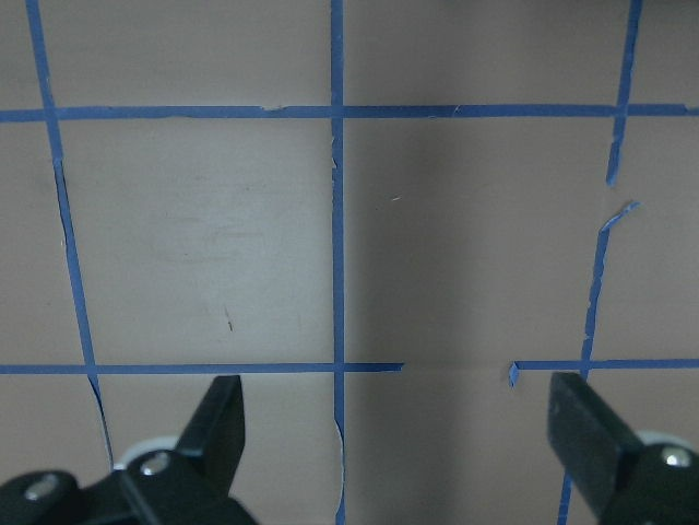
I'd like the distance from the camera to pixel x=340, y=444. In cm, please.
51.7cm.

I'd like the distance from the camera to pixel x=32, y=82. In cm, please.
41.4cm.

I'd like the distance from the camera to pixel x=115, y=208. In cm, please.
44.5cm.

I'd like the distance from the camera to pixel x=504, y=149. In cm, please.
43.4cm.

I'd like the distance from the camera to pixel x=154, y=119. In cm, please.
42.4cm.

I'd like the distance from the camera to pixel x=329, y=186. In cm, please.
44.2cm.

